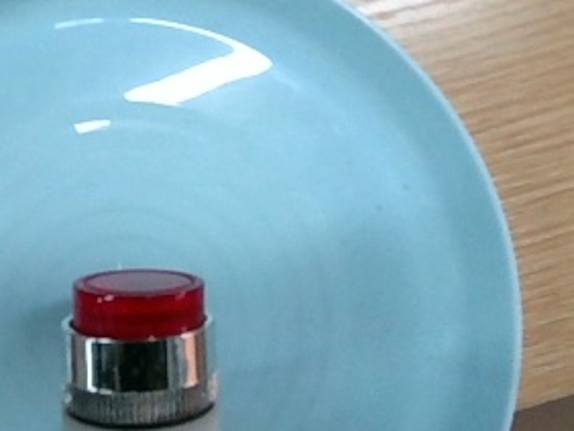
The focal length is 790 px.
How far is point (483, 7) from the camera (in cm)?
19.9
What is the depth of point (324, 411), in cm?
20.0
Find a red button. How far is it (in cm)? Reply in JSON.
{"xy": [131, 303], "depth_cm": 13.6}
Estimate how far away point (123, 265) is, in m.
0.196
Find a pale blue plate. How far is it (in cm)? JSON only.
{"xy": [62, 106], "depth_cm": 19.1}
